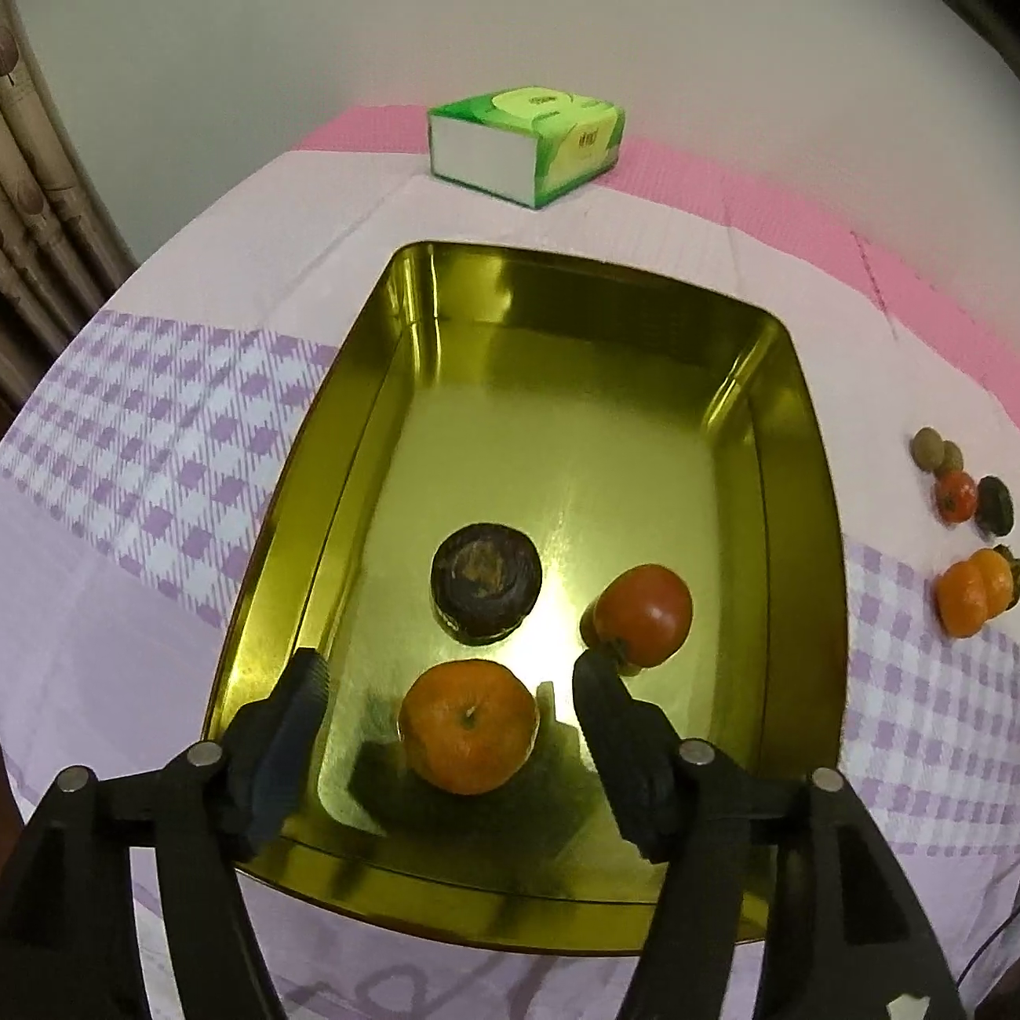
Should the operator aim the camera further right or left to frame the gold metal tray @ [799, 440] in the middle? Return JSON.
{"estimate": "right"}
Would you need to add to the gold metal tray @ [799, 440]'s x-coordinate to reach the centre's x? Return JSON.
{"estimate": "no"}
